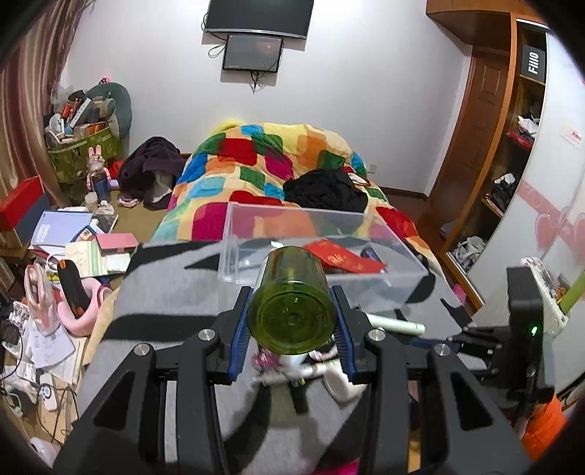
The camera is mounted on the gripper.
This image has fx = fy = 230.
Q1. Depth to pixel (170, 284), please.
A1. Somewhere near 25.8 cm.

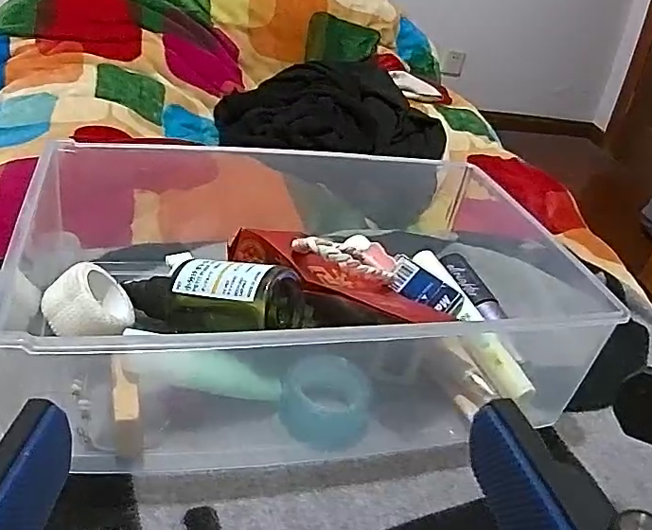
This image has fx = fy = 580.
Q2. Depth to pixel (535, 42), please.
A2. Somewhere near 212.8 cm.

